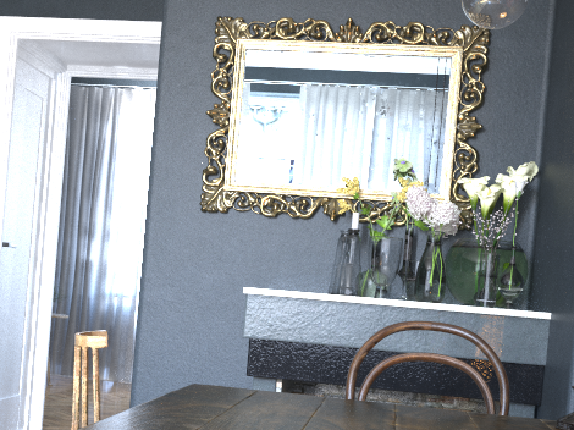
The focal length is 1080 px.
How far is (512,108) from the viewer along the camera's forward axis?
167 inches

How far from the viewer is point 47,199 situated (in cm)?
646

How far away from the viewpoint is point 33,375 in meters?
6.40

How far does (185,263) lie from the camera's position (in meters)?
4.31

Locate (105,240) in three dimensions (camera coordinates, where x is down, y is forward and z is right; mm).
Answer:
(232, 10174, -1715)

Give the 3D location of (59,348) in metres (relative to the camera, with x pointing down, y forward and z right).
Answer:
(1.27, 10.16, -2.17)

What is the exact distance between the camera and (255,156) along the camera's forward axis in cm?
429

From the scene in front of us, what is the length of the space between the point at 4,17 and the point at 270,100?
2.01m

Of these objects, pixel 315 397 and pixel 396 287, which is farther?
pixel 396 287

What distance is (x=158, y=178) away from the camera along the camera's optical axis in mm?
4346

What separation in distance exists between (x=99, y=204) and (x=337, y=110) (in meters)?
6.29

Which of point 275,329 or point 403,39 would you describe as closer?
point 275,329

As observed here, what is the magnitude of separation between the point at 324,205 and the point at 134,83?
6579mm

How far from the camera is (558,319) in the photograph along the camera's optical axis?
339 cm

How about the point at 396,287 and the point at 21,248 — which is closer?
the point at 396,287

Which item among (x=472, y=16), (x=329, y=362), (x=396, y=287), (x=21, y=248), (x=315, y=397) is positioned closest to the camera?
(x=472, y=16)

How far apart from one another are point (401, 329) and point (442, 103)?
5.27ft

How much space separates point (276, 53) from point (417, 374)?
144cm

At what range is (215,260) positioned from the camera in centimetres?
430

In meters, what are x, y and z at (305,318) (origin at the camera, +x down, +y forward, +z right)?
(0.35, 3.64, 0.06)

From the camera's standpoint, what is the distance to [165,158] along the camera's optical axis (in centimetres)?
435

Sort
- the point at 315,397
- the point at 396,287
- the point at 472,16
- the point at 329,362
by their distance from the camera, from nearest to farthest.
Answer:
the point at 472,16 → the point at 315,397 → the point at 329,362 → the point at 396,287

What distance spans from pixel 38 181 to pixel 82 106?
4.11 metres
